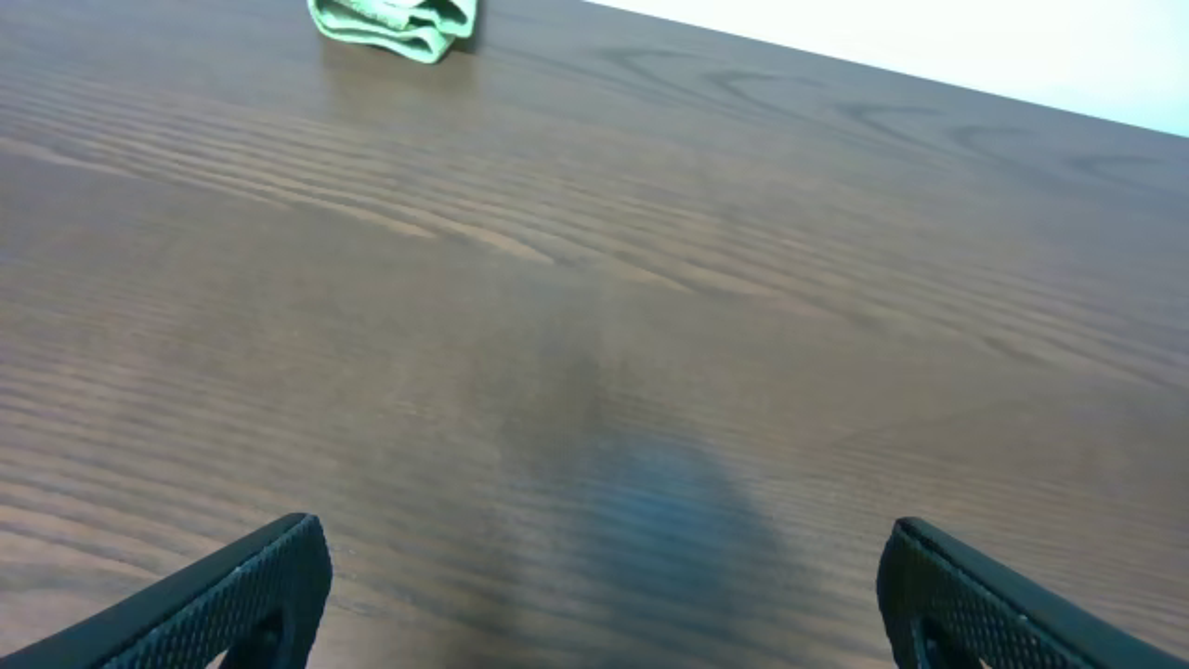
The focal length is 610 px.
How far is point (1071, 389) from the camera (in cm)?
31.8
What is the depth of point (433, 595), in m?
0.20
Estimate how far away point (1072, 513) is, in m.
0.27
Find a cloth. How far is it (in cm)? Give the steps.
Location: (411, 26)
Opposite edges: (320, 31), (472, 31)
Span in the image = 472 − 320 = 152 px
Actual span ≈ 10.6 cm
Depth = focal length × actual span ÷ span in the image = 610 × 10.6 ÷ 152 = 42.5 cm
